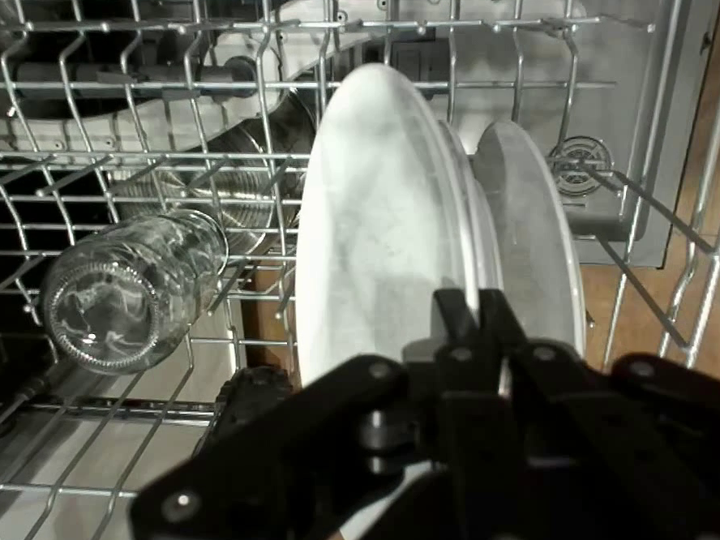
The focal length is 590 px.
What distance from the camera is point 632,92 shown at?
726mm

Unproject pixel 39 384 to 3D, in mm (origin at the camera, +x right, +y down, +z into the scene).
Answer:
(-272, 97, 506)

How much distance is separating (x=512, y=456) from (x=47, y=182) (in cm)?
48.8

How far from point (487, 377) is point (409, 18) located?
1.153ft

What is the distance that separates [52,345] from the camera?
1.723 feet

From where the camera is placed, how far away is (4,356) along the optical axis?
53.1 cm

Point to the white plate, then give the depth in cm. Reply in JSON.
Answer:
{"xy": [370, 224], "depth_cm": 28.0}

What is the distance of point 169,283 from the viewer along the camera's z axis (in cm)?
31.3

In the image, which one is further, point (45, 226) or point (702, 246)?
point (45, 226)

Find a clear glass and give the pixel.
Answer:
(126,296)

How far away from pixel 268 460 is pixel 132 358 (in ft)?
0.793

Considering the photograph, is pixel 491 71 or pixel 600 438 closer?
pixel 600 438

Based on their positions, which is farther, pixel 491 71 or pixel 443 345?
pixel 491 71

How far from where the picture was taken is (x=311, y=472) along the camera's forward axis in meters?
0.102

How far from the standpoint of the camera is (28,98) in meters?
0.411

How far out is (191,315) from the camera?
1.099 ft

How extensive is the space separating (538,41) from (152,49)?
270mm

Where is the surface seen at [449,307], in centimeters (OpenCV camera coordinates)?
(2.3, 1.0, 15.6)

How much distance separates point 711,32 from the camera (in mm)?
689
